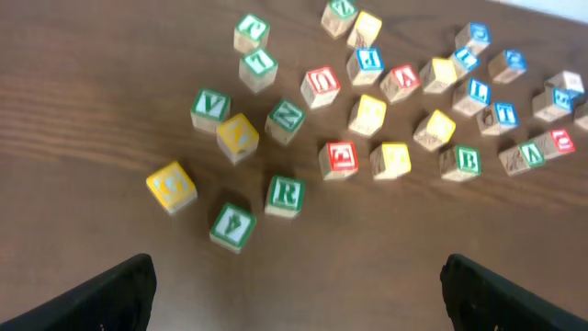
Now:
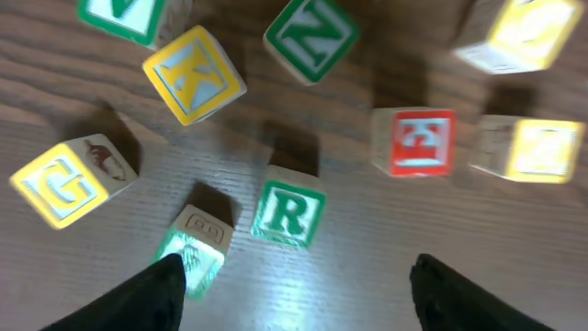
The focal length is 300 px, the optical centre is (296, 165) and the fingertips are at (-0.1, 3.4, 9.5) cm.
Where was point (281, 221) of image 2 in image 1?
[283, 196]
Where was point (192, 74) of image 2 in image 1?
[238, 131]
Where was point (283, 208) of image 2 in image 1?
[283, 190]
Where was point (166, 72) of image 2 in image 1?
[227, 131]
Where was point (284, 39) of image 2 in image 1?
[276, 117]
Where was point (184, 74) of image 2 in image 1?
[234, 132]
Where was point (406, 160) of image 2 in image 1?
[338, 163]
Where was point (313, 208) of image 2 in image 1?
[298, 188]
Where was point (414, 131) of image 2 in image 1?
[338, 151]
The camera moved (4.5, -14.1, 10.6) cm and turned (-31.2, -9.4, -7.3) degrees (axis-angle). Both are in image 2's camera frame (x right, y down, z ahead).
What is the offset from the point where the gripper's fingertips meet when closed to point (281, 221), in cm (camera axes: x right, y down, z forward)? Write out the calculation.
In image 1: (283, 196)
Lens distortion: small
Without the rotation = (283, 196) rotated by (31.2, 9.4, 7.3) degrees = (342, 24)
Parallax in y = 24 - 221 = -197 px
Pixels from centre = 24 - 165 = -141 px
Depth = (focal length · move down - pixels from centre · move ahead) / parallax = (300 · (-14.1) - (-141) · 10.6) / (-197) = (-4230 - (-1494.6)) / (-197) = -2735.4 / (-197) = 13.9 cm
Right of the camera = (x - centre x) · depth / focal length = (281 - 296) · 13.9 / 300 = -0.7 cm
Down from the camera = (y - centre y) · depth / focal length = (221 - 165) · 13.9 / 300 = 2.6 cm
Offset = (right, down, depth) - fingertips = (-0.7, 2.6, 13.9) - (-0.1, 3.4, 9.5) = (-0.6, -0.8, 4.4) cm
Is that point where the fingertips would close? no
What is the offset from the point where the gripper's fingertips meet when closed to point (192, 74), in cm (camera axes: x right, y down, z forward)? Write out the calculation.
In image 1: (238, 131)
Lens distortion: small
Without the rotation = (238, 131) rotated by (31.2, 9.4, 7.3) degrees = (299, -70)
Parallax in y = -70 - 74 = -144 px
Pixels from centre = -70 - 165 = -235 px
Depth = (focal length · move down - pixels from centre · move ahead) / parallax = (300 · (-14.1) - (-235) · 10.6) / (-144) = (-4230 - (-2491)) / (-144) = -1739 / (-144) = 12.1 cm
Right of the camera = (x - centre x) · depth / focal length = (192 - 296) · 12.1 / 300 = -4.2 cm
Down from the camera = (y - centre y) · depth / focal length = (74 - 165) · 12.1 / 300 = -3.7 cm
Offset = (right, down, depth) - fingertips = (-4.2, -3.7, 12.1) - (-0.1, 3.4, 9.5) = (-4.1, -7.1, 2.6) cm
Is that point where the fingertips would close? no
